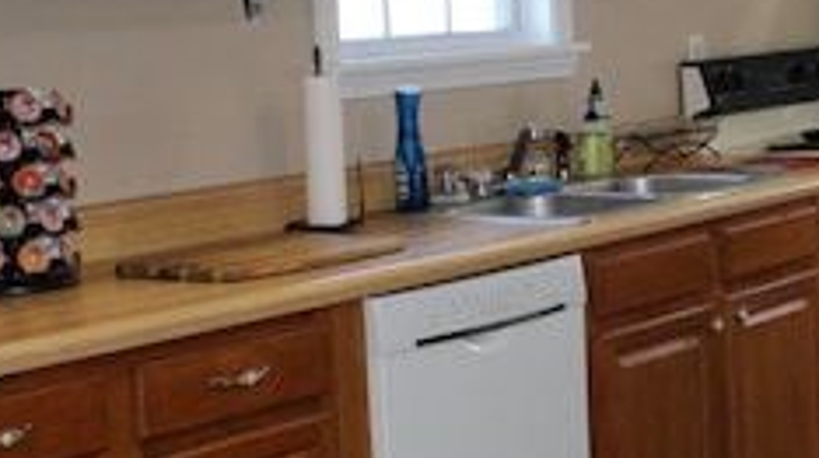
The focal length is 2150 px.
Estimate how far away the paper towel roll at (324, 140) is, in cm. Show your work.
Edges: (324, 71), (328, 229)
Actual size ≈ 29.3 cm
Apparent size = √((328 - 324)² + (229 - 71)²) = 158 px
Distance = focal length · actual size / apparent size = 2150 · 29.3 / 158 = 398.7 cm
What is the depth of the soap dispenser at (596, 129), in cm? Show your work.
Edges: (594, 79), (594, 179)
Actual size ≈ 22.8 cm
Apparent size = 179 - 79 = 100 px
Distance = focal length · actual size / apparent size = 2150 · 22.8 / 100 = 490.2 cm
